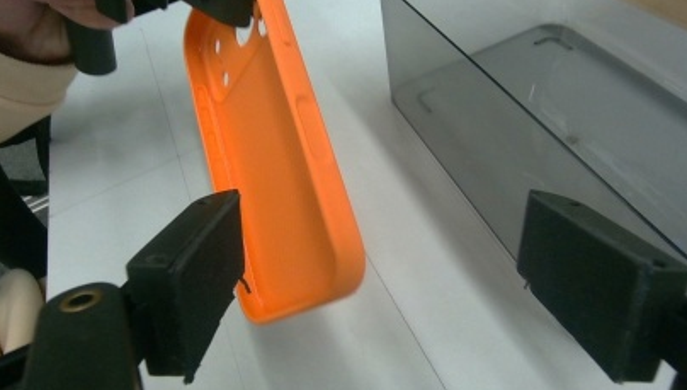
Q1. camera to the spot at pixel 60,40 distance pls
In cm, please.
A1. 23 centimeters

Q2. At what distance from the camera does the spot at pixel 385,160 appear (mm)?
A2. 259 millimeters

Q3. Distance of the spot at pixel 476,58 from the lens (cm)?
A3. 30 centimeters

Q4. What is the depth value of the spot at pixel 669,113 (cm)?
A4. 24 centimeters

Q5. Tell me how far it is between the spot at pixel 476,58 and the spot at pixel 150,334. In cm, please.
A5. 30 centimeters

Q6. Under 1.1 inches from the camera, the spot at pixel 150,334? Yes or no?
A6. no

